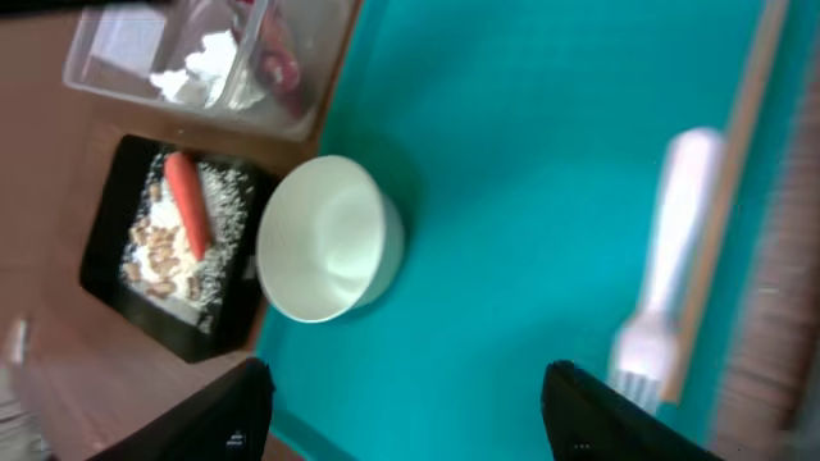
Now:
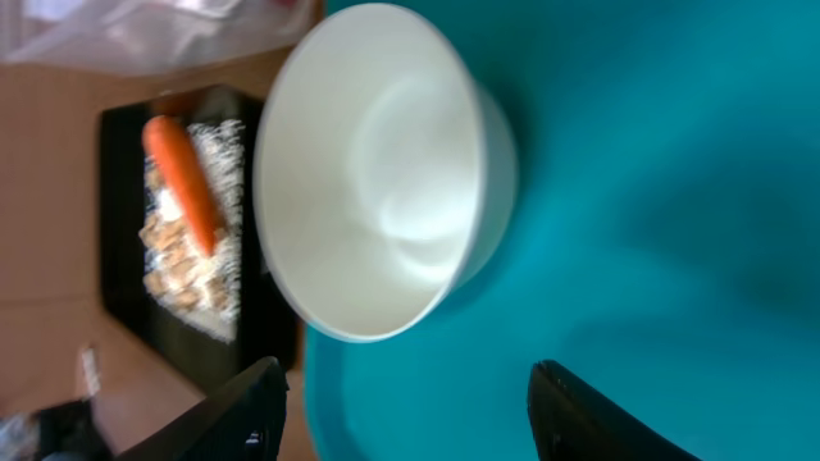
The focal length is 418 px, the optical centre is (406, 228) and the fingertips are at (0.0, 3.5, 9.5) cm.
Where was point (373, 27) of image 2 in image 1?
[339, 166]
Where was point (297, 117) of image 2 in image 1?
[290, 199]
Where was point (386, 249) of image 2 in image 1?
[325, 278]
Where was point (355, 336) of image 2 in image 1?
[302, 316]
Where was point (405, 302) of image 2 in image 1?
[330, 307]
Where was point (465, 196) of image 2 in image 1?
[372, 259]
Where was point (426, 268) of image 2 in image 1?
[344, 292]
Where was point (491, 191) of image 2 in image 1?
[384, 258]
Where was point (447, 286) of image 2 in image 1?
[354, 302]
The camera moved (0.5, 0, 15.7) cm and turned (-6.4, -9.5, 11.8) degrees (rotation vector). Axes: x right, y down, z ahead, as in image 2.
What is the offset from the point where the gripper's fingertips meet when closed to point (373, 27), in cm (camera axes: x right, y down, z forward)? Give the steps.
Match in image 1: (339, 166)
Lens distortion: small
Without the rotation = (339, 166) rotated by (6.4, 9.5, -11.8) degrees = (392, 127)
Disparity in y = 127 - 27 = 100 px
Pixels from centre = 127 - 228 = -101 px
Depth = (focal length × move down - pixels from centre × move ahead) / disparity = (418 × 0 - (-101) × 15.7) / 100 = (0 - (-1585.7)) / 100 = 1585.7 / 100 = 15.9 cm
Right of the camera = (x - centre x) × depth / focal length = (373 - 406) × 15.9 / 418 = -1.3 cm
Down from the camera = (y - centre y) × depth / focal length = (27 - 228) × 15.9 / 418 = -7.6 cm
From the fingertips = (right, down, depth) - fingertips = (-1.3, -7.6, 15.9) - (0.0, 3.5, 9.5) = (-1.3, -11.1, 6.4) cm
Between the fingers? no
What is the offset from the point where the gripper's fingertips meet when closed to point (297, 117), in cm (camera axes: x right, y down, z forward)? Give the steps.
Match in image 1: (290, 199)
Lens distortion: small
Without the rotation = (290, 199) rotated by (6.4, 9.5, -11.8) degrees = (353, 170)
Disparity in x = 353 - 297 = 56 px
Pixels from centre = 353 - 406 = -53 px
Depth = (focal length × move right - pixels from centre × move ahead) / disparity = (418 × 0.5 - (-53) × 15.7) / 56 = (209 - (-832.1)) / 56 = 1041.1 / 56 = 18.6 cm
Right of the camera = (x - centre x) × depth / focal length = (297 - 406) × 18.6 / 418 = -4.9 cm
Down from the camera = (y - centre y) × depth / focal length = (117 - 228) × 18.6 / 418 = -4.9 cm
From the fingertips = (right, down, depth) - fingertips = (-4.9, -4.9, 18.6) - (0.0, 3.5, 9.5) = (-4.9, -8.4, 9.1) cm
Between the fingers? no
